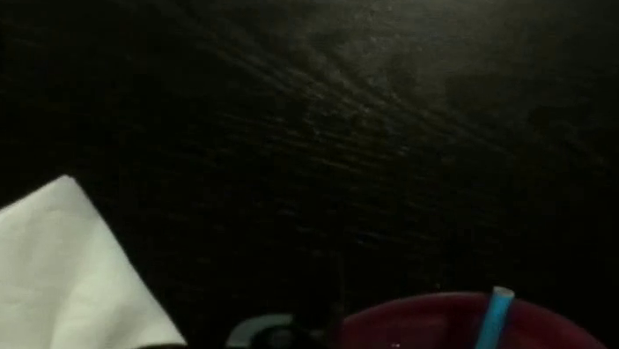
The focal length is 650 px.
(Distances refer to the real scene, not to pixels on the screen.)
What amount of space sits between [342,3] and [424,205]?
79 millimetres

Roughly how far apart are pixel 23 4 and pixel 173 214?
0.265 feet

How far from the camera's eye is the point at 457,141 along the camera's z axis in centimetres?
23.8

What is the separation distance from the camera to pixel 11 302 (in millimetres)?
218

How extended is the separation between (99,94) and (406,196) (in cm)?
11.1

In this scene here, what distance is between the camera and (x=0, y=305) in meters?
0.217

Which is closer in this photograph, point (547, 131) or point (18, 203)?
point (18, 203)

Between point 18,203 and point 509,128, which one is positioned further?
point 509,128

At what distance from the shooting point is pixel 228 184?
232mm

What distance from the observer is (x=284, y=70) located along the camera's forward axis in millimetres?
230

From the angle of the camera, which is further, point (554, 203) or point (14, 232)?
point (554, 203)

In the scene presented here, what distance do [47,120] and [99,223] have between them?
3.7 centimetres

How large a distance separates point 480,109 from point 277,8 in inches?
3.20

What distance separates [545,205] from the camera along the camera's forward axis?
0.798 ft

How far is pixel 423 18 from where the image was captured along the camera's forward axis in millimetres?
232

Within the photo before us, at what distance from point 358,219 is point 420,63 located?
6.1cm

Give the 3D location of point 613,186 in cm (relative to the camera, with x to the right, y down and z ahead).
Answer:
(12.1, 0.4, 24.5)

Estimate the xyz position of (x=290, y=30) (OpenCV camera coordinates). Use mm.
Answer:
(-6, -50, 229)

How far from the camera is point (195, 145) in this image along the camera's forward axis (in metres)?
0.230

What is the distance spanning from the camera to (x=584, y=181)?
9.59 inches

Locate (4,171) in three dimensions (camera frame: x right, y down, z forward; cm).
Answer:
(-9.8, -0.1, 22.5)
